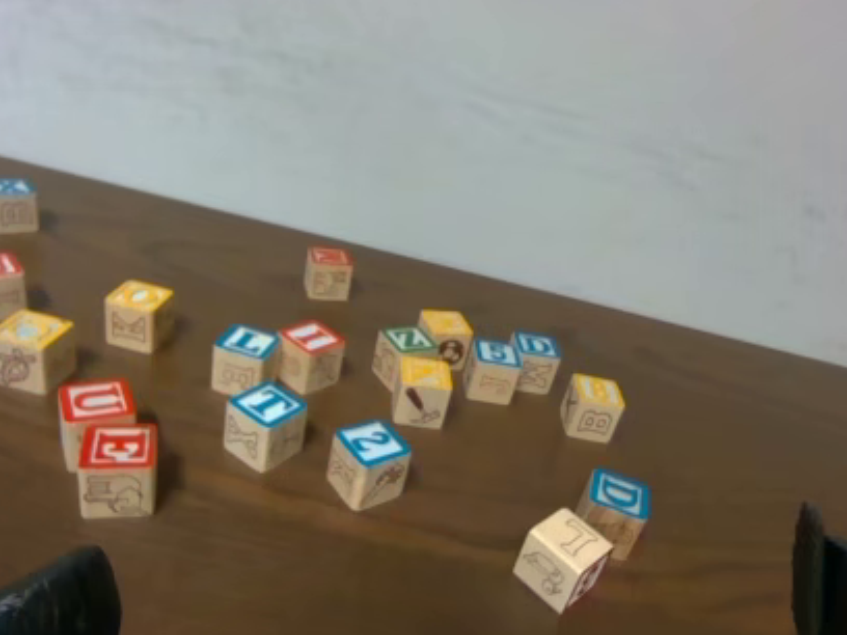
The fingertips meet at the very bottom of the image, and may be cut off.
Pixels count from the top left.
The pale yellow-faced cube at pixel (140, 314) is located 35 cm from the end effector's fingertips.
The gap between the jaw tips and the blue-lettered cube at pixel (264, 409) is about 26 cm.
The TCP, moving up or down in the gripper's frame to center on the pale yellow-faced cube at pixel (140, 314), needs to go 7 cm down.
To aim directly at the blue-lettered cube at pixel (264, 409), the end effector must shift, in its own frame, down.
